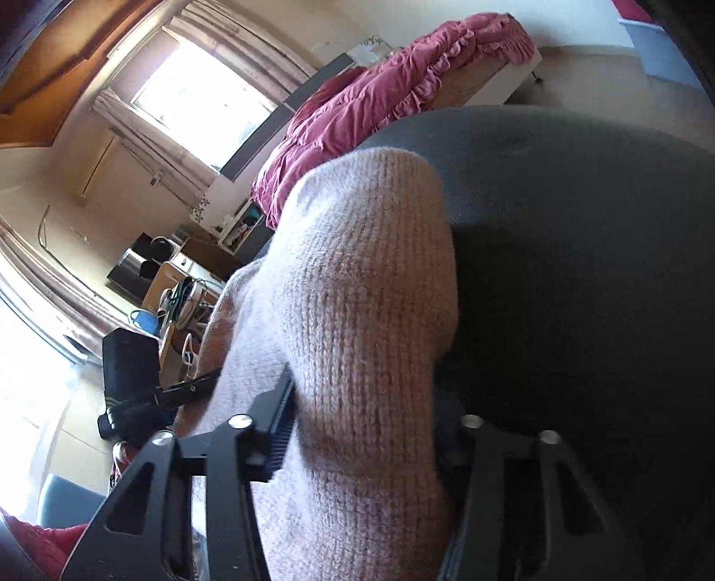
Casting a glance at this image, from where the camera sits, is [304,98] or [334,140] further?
[304,98]

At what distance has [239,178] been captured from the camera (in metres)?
2.29

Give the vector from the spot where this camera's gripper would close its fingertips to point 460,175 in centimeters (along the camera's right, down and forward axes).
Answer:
(8.0, -12.9, 5.4)

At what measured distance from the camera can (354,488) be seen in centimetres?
6.7

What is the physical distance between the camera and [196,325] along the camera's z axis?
4.707ft

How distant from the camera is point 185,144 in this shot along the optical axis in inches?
79.18

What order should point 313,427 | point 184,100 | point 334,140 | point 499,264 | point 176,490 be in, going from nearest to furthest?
point 176,490, point 313,427, point 499,264, point 334,140, point 184,100

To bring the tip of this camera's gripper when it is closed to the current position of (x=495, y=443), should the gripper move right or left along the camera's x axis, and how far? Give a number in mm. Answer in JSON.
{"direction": "right", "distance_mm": 39}

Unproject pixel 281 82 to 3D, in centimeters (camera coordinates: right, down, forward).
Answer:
(-72.7, -215.0, 204.7)

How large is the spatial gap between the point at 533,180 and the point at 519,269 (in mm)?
66

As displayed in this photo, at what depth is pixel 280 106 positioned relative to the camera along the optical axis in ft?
7.02

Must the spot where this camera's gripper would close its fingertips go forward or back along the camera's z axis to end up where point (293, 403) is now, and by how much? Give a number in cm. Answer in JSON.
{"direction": "back", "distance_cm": 4.0}

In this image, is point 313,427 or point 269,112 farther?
point 269,112

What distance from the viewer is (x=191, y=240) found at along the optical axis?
2.18 m

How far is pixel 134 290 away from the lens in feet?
5.46

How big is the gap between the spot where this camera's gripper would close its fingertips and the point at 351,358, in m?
0.05

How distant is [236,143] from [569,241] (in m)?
2.93

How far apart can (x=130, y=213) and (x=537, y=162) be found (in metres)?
3.15

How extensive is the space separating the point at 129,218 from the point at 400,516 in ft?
10.39

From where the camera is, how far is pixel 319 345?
0.287ft

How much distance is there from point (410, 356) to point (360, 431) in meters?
0.03

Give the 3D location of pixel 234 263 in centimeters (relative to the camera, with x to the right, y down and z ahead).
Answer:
(-114.2, -32.1, 243.2)

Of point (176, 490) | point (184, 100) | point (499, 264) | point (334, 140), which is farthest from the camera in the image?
point (184, 100)

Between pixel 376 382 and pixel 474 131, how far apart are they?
240 mm

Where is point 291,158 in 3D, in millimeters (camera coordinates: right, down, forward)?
(-253, -563, 990)

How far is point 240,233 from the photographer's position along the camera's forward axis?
237.1 cm
